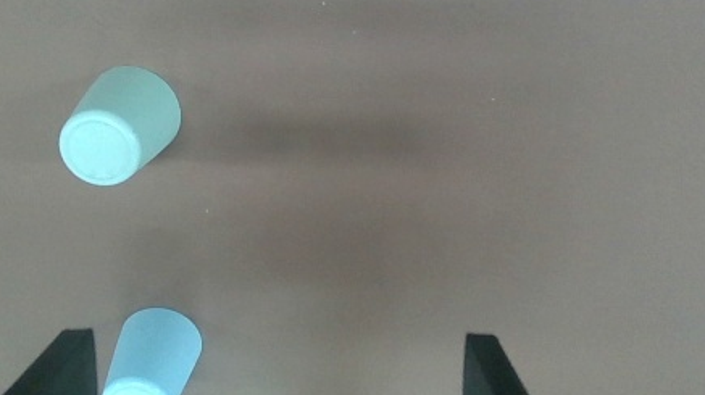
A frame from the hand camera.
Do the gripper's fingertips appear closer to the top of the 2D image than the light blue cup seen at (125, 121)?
No.
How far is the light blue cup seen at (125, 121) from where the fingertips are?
28.7 centimeters.
